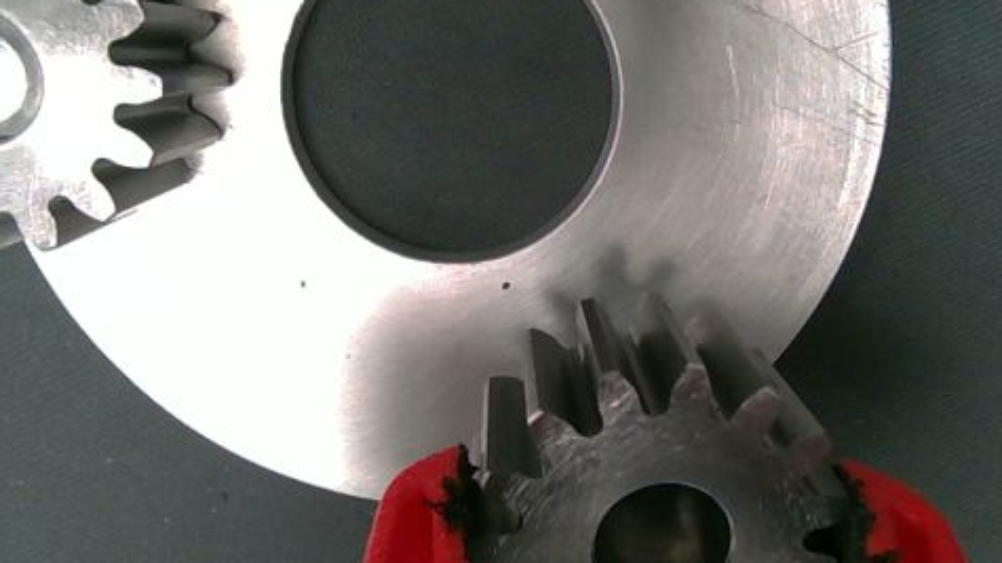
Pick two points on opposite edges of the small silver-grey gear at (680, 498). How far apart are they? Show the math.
Actual size: about 3.8 cm
Endpoints: (484, 481), (839, 513)
Size in the image = sqrt((839 - 484)^2 + (513 - 481)^2) = 356 px
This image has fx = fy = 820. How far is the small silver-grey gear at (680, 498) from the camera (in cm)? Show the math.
Distance from the camera = focal length * actual size / size in the image = 820 * 3.8 / 356 = 8.8 cm
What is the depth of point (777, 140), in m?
0.128
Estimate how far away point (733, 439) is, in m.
0.086
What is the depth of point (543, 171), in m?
0.131
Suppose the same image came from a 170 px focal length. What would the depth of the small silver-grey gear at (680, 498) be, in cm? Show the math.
Distance from the camera = focal length * actual size / size in the image = 170 * 3.8 / 356 = 1.8 cm
